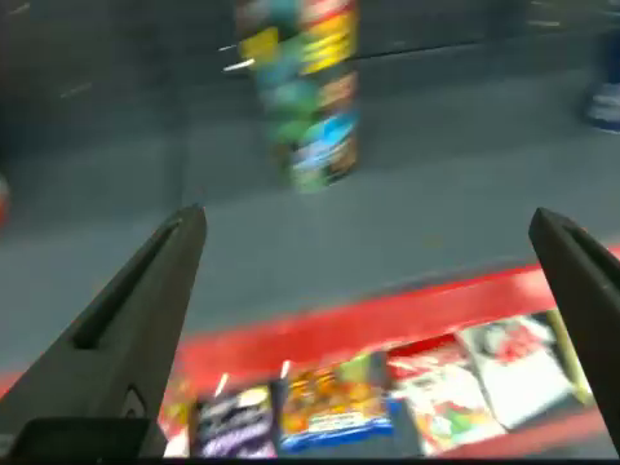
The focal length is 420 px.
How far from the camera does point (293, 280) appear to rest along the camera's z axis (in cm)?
30.9

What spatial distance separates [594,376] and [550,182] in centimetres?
32.7

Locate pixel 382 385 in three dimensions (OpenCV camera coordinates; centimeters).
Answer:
(11.3, 23.7, 64.0)

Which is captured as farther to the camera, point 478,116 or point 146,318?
point 478,116

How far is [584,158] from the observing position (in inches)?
15.41

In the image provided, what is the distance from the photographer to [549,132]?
43.1 centimetres

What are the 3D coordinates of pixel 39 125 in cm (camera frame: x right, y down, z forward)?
(-30.0, -11.8, 49.0)

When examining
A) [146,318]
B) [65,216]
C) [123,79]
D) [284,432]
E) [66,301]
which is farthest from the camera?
[284,432]

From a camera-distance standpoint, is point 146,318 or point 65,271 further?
point 65,271

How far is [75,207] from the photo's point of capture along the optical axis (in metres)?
0.409

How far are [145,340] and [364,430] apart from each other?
579 millimetres

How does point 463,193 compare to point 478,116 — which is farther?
point 478,116

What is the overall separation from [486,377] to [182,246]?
63.9cm

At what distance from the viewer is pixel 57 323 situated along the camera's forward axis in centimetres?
30.5

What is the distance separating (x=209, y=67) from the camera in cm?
47.3

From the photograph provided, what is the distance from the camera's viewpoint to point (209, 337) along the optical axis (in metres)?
0.285

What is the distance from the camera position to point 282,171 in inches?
16.43

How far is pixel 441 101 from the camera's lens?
19.61 inches

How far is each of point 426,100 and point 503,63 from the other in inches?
4.59

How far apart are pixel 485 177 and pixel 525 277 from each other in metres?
0.118

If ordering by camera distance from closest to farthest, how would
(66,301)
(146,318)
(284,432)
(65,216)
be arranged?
(146,318)
(66,301)
(65,216)
(284,432)

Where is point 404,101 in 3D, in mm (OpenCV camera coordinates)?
(115, -158, 505)

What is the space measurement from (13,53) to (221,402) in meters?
0.516
